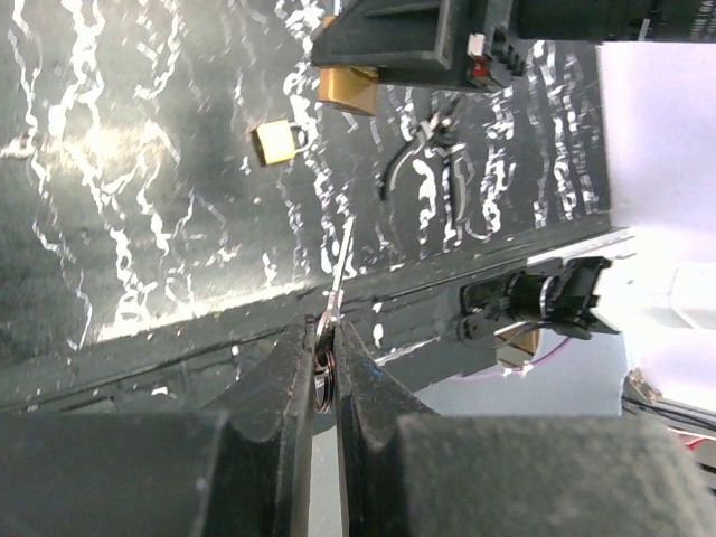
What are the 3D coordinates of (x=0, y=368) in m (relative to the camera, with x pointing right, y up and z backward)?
(-0.279, -0.078, -0.358)

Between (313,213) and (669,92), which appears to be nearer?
(313,213)

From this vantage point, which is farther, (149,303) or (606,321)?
(606,321)

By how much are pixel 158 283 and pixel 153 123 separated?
14.0 cm

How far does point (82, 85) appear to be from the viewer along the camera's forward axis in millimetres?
382

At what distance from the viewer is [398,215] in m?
0.561

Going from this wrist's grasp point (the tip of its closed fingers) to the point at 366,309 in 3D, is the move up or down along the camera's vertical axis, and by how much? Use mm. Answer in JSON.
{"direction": "down", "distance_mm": 27}

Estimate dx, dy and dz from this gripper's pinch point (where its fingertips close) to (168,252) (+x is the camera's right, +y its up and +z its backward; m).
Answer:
(-0.159, 0.034, -0.275)

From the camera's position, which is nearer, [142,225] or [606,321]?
[142,225]

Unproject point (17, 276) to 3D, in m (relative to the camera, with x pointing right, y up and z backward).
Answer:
(-0.268, -0.007, -0.362)

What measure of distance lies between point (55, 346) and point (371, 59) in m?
0.333

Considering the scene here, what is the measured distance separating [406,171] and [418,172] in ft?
0.060

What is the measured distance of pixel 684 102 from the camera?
701mm

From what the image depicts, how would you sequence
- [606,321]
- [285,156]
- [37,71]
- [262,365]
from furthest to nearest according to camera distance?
[606,321] > [285,156] > [37,71] > [262,365]

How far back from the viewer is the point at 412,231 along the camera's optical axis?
0.573m

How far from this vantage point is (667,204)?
756mm

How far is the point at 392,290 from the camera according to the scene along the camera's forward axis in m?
0.564

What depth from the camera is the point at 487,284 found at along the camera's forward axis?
2.089 ft

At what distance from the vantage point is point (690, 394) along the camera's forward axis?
792 mm

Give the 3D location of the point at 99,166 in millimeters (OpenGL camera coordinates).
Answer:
(-216, 85, -391)

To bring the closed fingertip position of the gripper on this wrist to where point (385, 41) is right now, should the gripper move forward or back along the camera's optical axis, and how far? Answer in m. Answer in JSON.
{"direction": "forward", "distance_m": 0.091}

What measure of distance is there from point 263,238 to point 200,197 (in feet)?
0.236

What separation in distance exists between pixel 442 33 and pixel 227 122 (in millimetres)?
281

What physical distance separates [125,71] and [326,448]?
412 mm

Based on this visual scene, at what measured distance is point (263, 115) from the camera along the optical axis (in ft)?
1.536

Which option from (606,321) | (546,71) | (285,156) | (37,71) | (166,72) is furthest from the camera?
(546,71)

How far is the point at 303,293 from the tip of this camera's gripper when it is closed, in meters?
0.356
